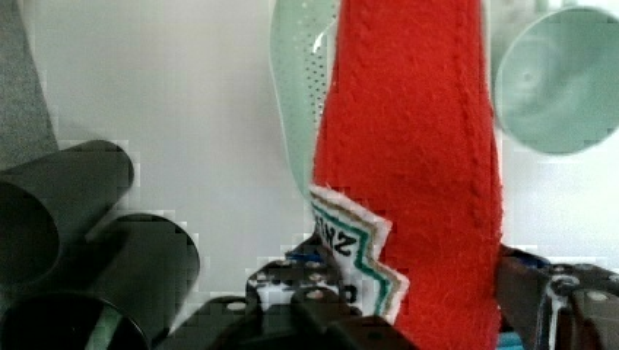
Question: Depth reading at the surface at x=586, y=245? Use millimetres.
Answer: ~413 mm

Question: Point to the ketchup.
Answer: x=416, y=168

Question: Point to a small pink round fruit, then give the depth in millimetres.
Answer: No small pink round fruit in view, so I can't say.

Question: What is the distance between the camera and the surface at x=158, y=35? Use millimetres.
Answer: ~381 mm

